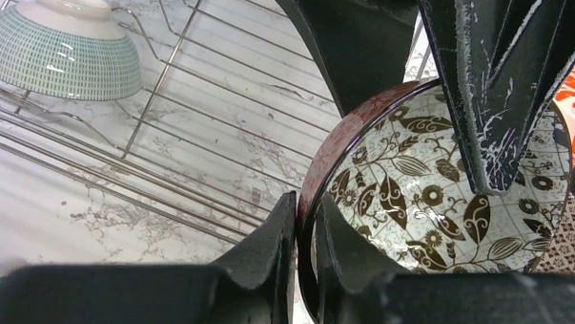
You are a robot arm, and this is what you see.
From the TCP, which is closer: the rack seen at [191, 103] or the pale blue-green patterned bowl seen at [62, 46]? pale blue-green patterned bowl
